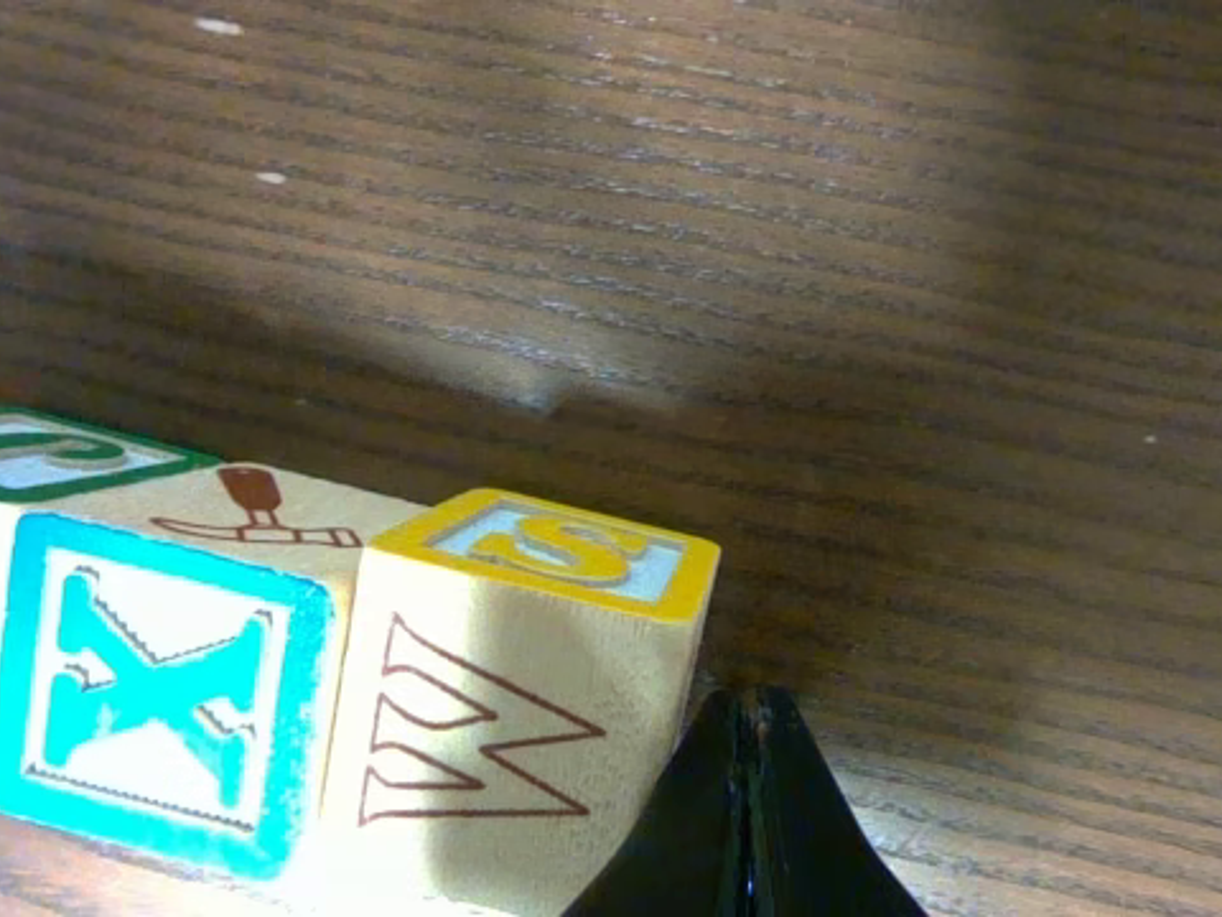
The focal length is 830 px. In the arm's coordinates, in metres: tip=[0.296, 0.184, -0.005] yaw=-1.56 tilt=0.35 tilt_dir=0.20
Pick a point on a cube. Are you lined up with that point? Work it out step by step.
Cube: pixel (6, 457)
Where the gripper would land: (728, 734)
Gap right in the image ~ -0.074 m
Gap up in the image ~ 0.035 m
Image right, in the arm's axes = (cos(yaw), sin(yaw)) = (cos(-1.56), sin(-1.56)) = (0.011, -1.000)
Image up, in the arm's axes = (-sin(yaw), cos(yaw)) = (1.000, 0.011)
Move = gap right * image right + gap up * image up = -0.074 * (0.011, -1.000) + 0.035 * (1.000, 0.011) = (0.034, 0.074) m
New position = tip + move = (0.296, 0.184) + (0.034, 0.074) = (0.330, 0.258) m
Length of the move = sqrt(0.034**2 + 0.074**2) = 0.081 m
Lined up (within 0.02 m)? 0.081 >= 0.02, so no
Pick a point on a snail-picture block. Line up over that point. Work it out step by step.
Snail-picture block: pixel (182, 574)
Where the gripper would land: (728, 734)
Gap right in the image ~ -0.047 m
Gap up in the image ~ 0.026 m
Image right, in the arm's axes = (cos(yaw), sin(yaw)) = (cos(-1.56), sin(-1.56)) = (0.011, -1.000)
Image up, in the arm's axes = (-sin(yaw), cos(yaw)) = (1.000, 0.011)
Move = gap right * image right + gap up * image up = -0.047 * (0.011, -1.000) + 0.026 * (1.000, 0.011) = (0.025, 0.047) m
New position = tip + move = (0.296, 0.184) + (0.025, 0.047) = (0.321, 0.231) m
Length of the move = sqrt(0.025**2 + 0.047**2) = 0.053 m
Already lined up (within 0.02 m)? 0.053 >= 0.02, so no
